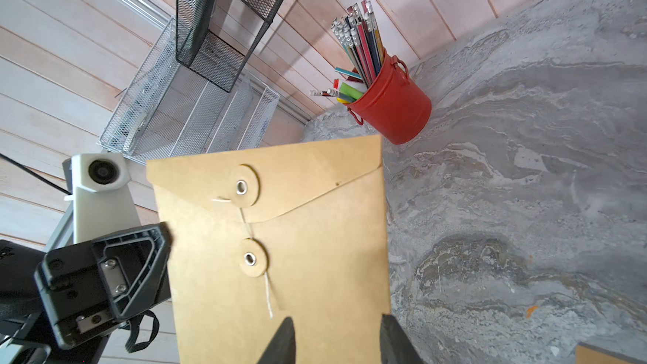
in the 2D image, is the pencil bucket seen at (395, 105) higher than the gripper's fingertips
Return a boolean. true
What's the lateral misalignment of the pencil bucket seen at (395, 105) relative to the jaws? 79 millimeters to the right
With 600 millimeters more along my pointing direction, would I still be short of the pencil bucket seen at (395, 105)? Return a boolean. false
